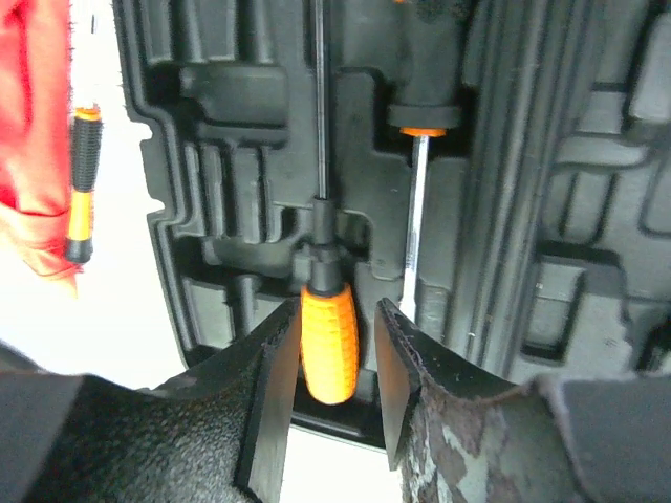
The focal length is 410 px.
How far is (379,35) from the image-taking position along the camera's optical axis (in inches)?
5.53

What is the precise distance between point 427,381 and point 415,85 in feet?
0.32

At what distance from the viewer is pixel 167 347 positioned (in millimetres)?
269

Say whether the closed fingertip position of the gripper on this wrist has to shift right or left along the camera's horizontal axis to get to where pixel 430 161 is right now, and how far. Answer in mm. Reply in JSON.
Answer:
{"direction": "right", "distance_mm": 33}

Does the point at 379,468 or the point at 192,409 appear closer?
the point at 192,409

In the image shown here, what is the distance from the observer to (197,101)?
0.587ft

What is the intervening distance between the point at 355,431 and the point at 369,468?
0.07 m

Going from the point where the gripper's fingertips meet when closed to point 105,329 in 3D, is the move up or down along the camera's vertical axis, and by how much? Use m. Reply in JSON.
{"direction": "down", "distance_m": 0.033}

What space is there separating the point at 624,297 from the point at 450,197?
7.0 cm

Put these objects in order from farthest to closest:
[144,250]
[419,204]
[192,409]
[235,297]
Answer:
[144,250] → [235,297] → [419,204] → [192,409]

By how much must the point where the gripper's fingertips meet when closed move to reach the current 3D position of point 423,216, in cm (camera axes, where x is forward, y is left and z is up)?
(0.5, -3.2, 3.3)

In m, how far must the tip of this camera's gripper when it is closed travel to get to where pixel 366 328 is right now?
0.04

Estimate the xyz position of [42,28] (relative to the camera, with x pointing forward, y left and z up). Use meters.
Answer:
(0.189, 0.138, 0.106)

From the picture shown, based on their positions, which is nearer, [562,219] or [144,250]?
[562,219]

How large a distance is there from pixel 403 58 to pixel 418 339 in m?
0.09

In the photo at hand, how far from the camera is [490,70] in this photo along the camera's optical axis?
12.4cm

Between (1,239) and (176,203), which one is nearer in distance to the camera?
(176,203)

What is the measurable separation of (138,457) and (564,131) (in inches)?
5.35

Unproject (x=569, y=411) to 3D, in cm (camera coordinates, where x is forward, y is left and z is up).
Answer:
(3.2, -1.8, -1.2)

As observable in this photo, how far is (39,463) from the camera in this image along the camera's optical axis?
0.097 feet

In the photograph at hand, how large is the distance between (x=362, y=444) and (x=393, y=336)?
0.12 metres

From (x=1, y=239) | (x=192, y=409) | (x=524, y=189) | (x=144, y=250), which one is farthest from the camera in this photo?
(x=1, y=239)

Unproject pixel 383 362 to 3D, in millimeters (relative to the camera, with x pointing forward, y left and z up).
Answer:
(119, -13, -31)

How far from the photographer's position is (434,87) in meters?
0.13

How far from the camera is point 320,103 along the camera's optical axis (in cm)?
14.8

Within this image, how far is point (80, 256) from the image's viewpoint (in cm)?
24.6

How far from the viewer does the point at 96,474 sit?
1.25 inches
